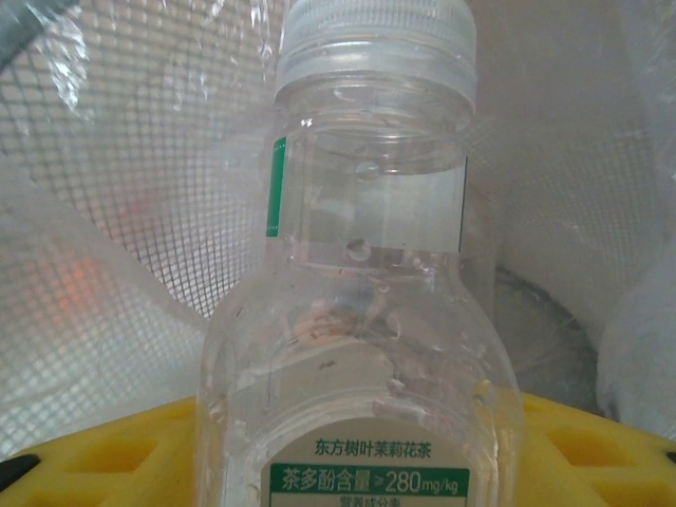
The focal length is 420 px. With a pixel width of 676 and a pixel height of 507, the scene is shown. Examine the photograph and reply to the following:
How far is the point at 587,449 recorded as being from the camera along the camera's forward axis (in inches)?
2.75

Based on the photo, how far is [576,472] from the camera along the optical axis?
58 millimetres

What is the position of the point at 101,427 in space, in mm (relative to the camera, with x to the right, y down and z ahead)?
(-41, 30, 72)

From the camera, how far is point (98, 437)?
6.9cm

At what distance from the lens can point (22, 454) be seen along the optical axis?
6.4 centimetres

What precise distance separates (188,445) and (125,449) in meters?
0.011

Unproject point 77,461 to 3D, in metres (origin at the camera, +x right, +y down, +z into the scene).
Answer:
(-0.040, 0.031, 0.064)

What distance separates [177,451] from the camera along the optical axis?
66 mm

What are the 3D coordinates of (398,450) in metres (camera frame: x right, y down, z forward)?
(0.009, 0.029, 0.062)

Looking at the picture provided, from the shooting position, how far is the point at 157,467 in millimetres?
61

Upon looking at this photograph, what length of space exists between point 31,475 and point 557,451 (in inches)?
3.05

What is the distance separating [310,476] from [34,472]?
40mm

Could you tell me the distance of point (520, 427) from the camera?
0.072 m

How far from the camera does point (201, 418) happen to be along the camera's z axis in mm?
76

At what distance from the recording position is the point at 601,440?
2.70 inches
